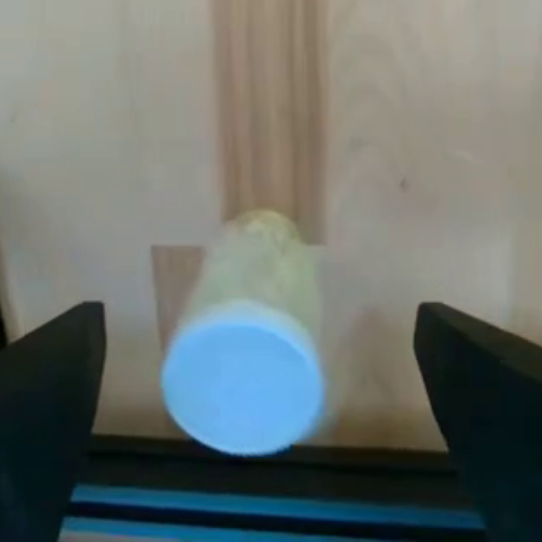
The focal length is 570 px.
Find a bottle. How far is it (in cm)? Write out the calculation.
Position in the image: (247, 357)
Opposite edges: (172, 338), (319, 328)
Size in pixels = sqrt((319 - 172)^2 + (338 - 328)^2) = 147 px
Actual size ≈ 2.4 cm
Distance = focal length * actual size / size in pixels = 570 * 2.4 / 147 = 9.3 cm
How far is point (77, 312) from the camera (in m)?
0.095
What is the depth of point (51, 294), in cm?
16.7
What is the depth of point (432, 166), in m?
0.135
